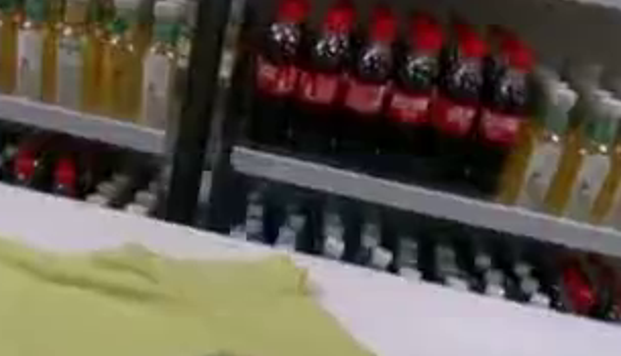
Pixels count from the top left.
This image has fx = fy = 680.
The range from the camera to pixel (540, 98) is 43.4 inches.
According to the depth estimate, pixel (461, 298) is 24.0 inches from the camera.
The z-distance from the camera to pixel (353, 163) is 44.2 inches.
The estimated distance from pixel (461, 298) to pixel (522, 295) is 25.1 inches.
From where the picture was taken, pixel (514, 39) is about 46.8 inches away.
